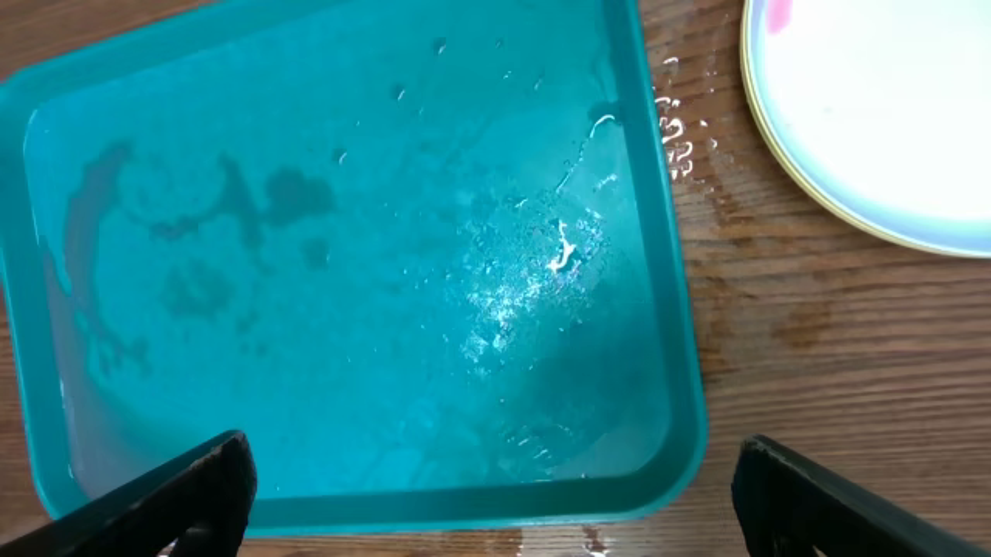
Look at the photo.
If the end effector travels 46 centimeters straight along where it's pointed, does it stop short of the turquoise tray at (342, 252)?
No.
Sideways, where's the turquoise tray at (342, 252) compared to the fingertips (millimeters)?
Left by 85 millimeters.
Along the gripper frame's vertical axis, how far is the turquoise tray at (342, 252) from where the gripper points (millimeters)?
Down by 34 millimeters.
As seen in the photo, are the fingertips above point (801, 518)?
Yes.
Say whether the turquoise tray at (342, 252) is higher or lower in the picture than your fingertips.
Higher.
